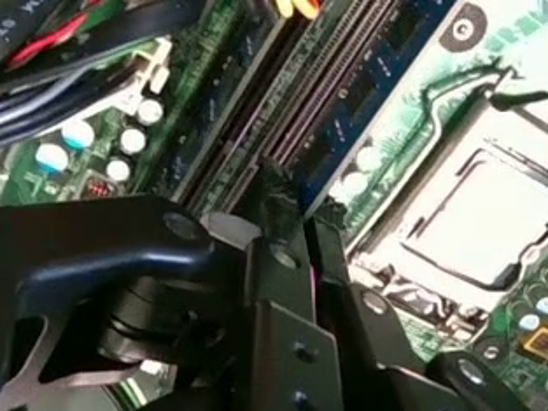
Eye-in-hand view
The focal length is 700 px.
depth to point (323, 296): 13.0cm
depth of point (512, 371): 22.8cm
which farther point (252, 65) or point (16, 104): point (252, 65)
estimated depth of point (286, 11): 10.5cm
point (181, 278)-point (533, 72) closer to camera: point (181, 278)
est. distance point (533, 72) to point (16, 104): 12.4cm
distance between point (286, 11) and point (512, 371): 16.6cm
